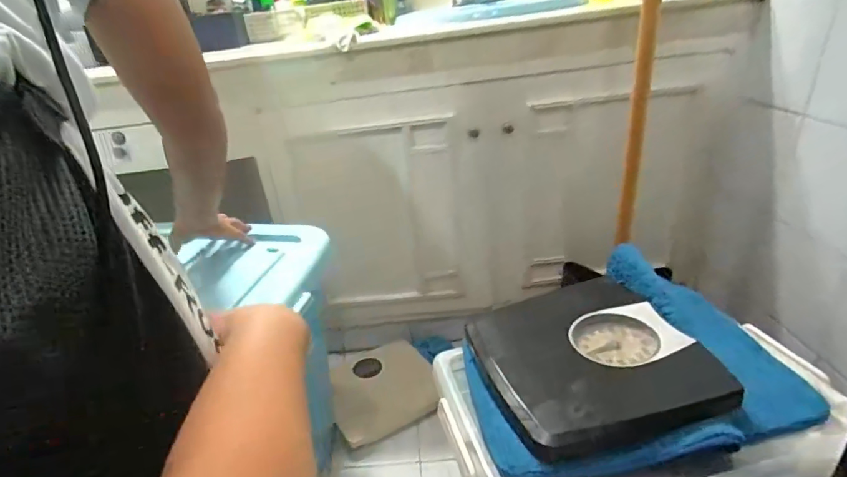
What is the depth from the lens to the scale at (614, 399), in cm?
73.7
